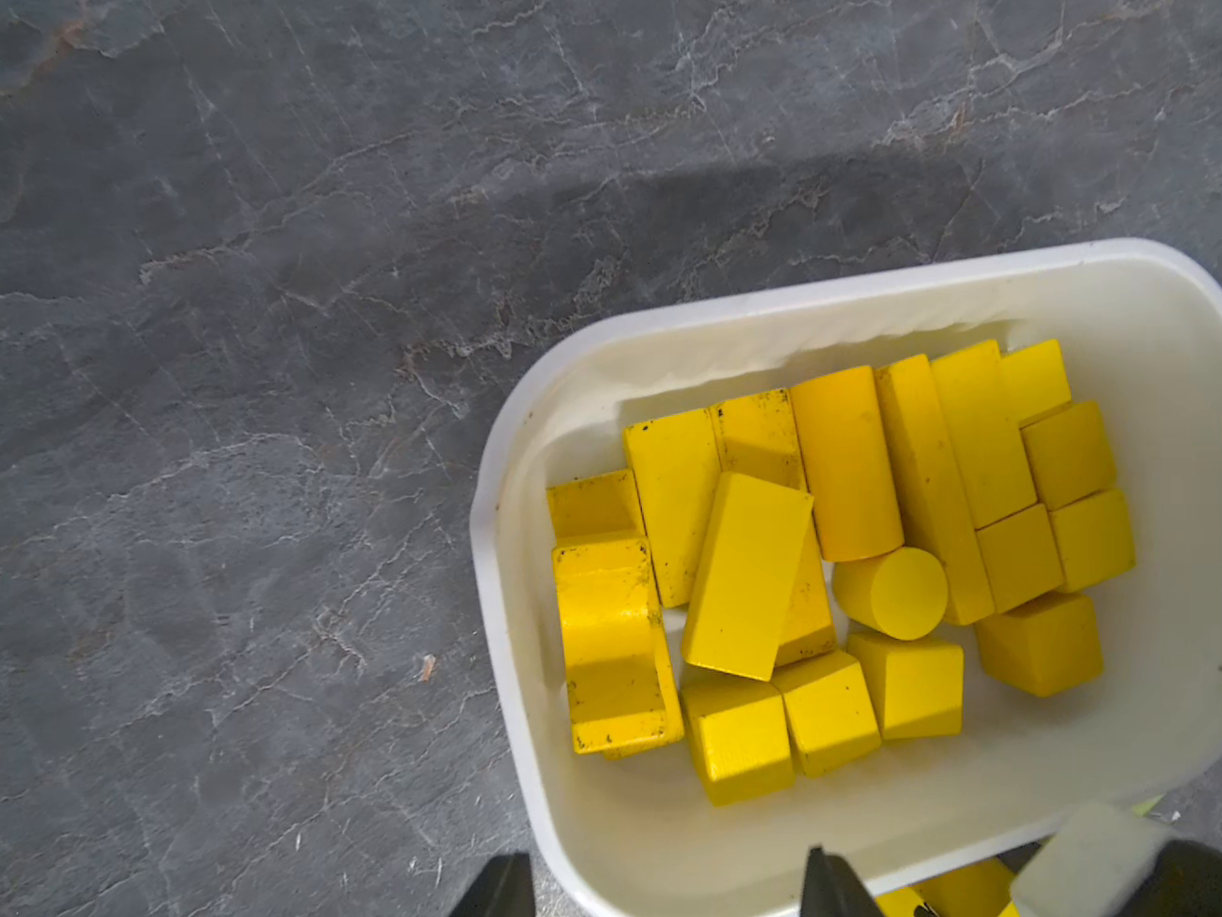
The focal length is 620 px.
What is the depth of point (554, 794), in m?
0.170
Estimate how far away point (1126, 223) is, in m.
0.260
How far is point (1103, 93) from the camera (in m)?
0.255
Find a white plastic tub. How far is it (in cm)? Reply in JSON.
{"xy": [687, 873], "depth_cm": 19.0}
